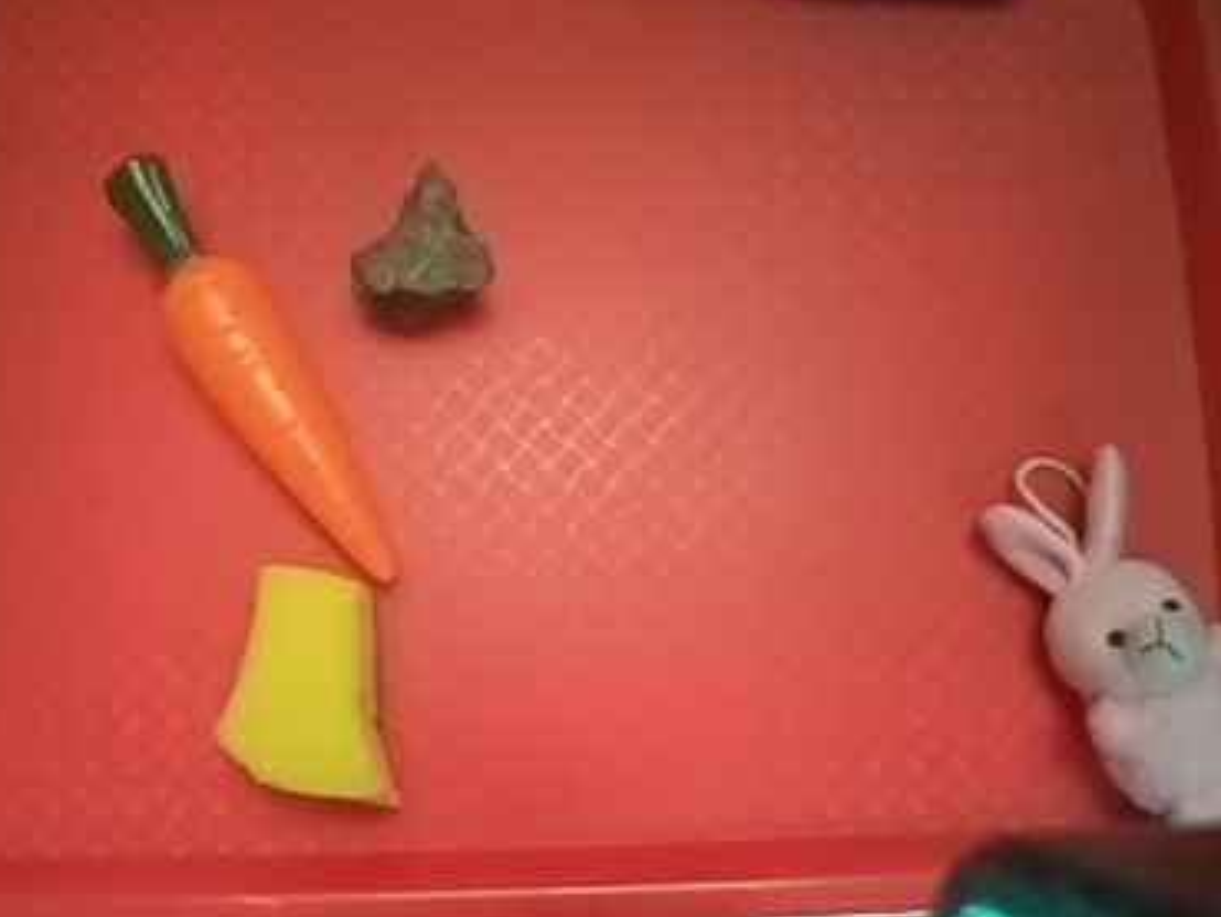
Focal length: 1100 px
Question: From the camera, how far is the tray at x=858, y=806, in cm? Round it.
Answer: Depth: 29 centimetres.

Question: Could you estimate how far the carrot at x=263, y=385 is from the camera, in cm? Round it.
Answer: 28 centimetres, roughly.

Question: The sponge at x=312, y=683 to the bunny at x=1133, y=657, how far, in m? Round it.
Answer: Best guess: 0.21 metres.

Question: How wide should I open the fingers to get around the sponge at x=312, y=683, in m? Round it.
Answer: Looks like 0.03 metres.

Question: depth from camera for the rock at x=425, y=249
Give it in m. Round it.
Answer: Its depth is about 0.27 metres.

